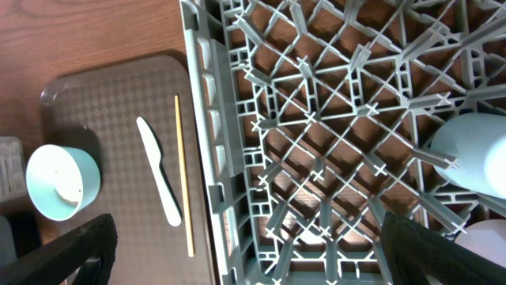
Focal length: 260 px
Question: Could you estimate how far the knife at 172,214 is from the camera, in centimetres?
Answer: Its depth is about 38.5 centimetres.

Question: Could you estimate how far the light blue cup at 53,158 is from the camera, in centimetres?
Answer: Its depth is about 41.3 centimetres.

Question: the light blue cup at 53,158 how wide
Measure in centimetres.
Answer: Looks like 12.1 centimetres.

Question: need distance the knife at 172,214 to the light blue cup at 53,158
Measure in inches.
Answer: Approximately 8.7 inches.

